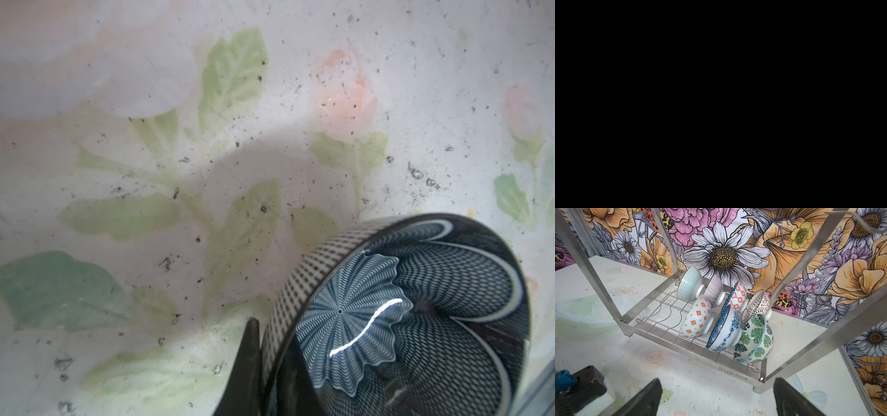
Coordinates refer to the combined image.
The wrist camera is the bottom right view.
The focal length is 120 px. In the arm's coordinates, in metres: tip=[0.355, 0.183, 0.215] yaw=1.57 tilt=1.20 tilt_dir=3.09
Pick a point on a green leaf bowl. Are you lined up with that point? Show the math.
Green leaf bowl: at (754, 339)
Going straight down, the gripper lands at: (703, 412)
Gap right in the picture ≈ 0.128 m
Gap up in the picture ≈ 0.148 m
Picture right, in the arm's axes = (cos(yaw), sin(yaw)) = (cos(1.57), sin(1.57)) = (0.001, 1.000)
Picture up, in the arm's axes = (-sin(yaw), cos(yaw)) = (-1.000, 0.001)
Move = gap right × picture right + gap up × picture up = 0.128 × (0.001, 1.000) + 0.148 × (-1.000, 0.001) = (-0.148, 0.128) m
Goal = tip + move = (0.355, 0.183) + (-0.148, 0.128) = (0.207, 0.311) m
Distance to move = √((-0.148)² + 0.128²) = 0.196 m
Lined up (within 0.02 m)? 0.196 ≥ 0.02, so no
